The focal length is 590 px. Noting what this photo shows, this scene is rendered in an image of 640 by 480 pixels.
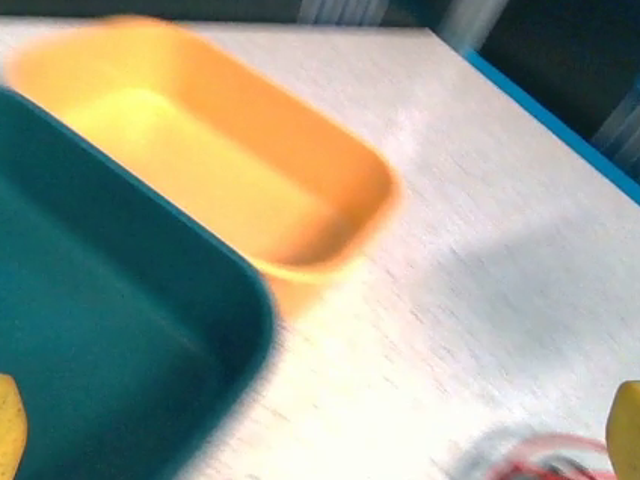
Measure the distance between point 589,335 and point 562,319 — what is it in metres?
0.023

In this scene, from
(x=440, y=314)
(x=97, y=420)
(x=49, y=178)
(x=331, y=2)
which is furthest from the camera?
(x=331, y=2)

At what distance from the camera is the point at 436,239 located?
0.478 meters

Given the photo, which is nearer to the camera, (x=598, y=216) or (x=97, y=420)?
(x=97, y=420)

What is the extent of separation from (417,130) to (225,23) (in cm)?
23.6

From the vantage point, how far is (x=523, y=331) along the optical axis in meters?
0.437

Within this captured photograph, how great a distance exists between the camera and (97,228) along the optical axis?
32.3 cm

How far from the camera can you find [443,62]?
756 millimetres

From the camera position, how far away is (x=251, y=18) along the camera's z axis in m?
0.637

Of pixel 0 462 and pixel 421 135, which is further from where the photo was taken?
pixel 421 135

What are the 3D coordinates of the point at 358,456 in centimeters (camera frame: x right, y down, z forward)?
(2.0, 11.4, 31.9)

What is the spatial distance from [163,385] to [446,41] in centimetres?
71.3

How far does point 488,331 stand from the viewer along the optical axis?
1.391 feet

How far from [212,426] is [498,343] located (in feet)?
0.830

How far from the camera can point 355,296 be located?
0.401m

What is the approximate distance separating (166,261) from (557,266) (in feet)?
1.158

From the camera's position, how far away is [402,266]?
44.0 centimetres

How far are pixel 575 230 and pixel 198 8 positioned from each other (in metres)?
0.437

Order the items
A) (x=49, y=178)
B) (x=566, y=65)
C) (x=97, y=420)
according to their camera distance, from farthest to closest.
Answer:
(x=566, y=65), (x=49, y=178), (x=97, y=420)

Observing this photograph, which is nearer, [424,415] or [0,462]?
[0,462]

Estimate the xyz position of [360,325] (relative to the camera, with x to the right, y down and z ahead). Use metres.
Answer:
(0.025, 0.054, 0.384)

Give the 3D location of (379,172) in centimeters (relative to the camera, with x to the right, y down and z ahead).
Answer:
(4.1, -4.7, 40.4)

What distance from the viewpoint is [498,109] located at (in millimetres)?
711
